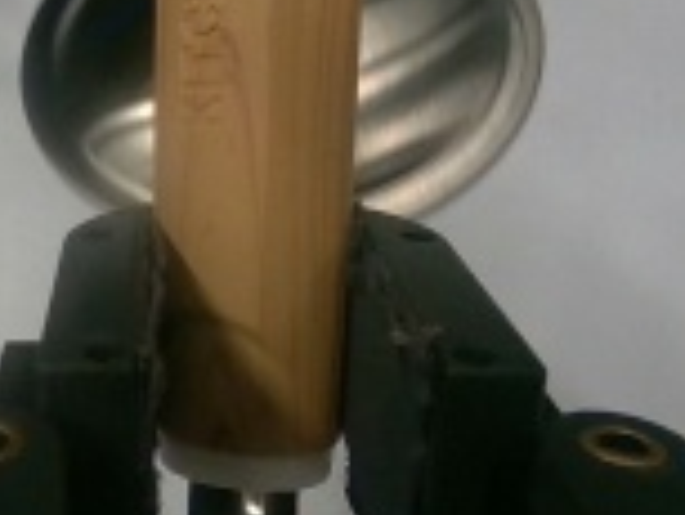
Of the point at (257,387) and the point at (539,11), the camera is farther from the point at (539,11).
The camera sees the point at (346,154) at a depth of 10.0 cm.
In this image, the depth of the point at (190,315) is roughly 9.6 cm.
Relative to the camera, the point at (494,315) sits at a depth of 8.6 cm.
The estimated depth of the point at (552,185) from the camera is 25.6 cm.
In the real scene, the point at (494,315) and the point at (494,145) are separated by 17.9 cm, point to point.
